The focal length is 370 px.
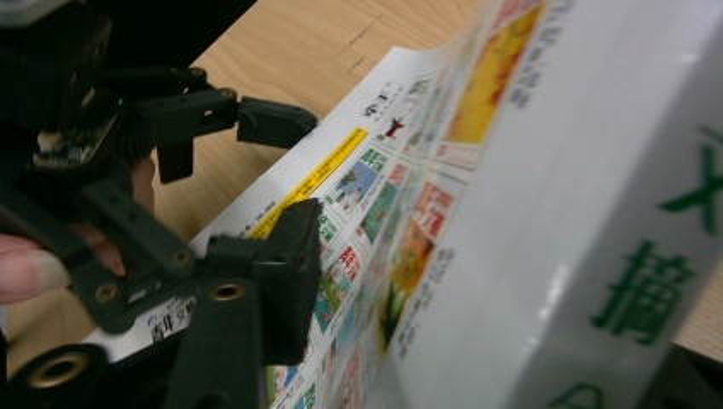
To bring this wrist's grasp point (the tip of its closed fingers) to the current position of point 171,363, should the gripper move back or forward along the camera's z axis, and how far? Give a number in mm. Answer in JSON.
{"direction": "back", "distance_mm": 47}

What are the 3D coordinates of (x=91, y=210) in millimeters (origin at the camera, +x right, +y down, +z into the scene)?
(-92, 2, 126)

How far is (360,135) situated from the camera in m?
0.184

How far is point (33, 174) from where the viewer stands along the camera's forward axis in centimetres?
12.4

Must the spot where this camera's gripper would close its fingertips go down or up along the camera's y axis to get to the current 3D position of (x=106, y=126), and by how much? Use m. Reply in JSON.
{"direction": "up", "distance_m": 0.037}

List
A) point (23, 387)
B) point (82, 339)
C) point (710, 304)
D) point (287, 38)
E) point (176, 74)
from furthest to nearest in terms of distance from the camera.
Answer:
point (287, 38), point (82, 339), point (176, 74), point (710, 304), point (23, 387)

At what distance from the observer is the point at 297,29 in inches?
11.27

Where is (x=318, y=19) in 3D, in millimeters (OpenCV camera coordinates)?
(-32, -141, 281)

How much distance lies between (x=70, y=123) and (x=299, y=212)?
100 mm

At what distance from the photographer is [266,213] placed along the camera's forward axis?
186 mm

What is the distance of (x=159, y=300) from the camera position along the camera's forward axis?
11.8 cm

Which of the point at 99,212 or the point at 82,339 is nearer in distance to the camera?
the point at 99,212

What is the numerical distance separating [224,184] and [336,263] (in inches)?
4.54

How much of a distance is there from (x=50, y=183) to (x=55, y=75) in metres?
0.037

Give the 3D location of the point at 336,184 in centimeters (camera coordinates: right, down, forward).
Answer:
(-1.1, -0.9, 17.6)

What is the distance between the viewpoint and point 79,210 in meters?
0.129

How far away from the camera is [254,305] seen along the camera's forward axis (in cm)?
7.1

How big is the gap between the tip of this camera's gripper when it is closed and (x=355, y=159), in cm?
7.2

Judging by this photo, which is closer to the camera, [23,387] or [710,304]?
[23,387]

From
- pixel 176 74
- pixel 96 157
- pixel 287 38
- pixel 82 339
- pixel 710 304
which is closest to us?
pixel 710 304

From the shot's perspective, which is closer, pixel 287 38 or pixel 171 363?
pixel 171 363

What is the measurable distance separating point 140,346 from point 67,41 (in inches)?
5.62

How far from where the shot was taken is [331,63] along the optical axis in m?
0.247

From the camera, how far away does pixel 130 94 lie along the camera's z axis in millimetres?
171

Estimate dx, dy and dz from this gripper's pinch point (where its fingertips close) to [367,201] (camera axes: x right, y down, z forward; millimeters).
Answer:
(-6, -8, 49)

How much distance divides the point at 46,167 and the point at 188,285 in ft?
0.212

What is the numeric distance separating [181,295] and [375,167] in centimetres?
9.4
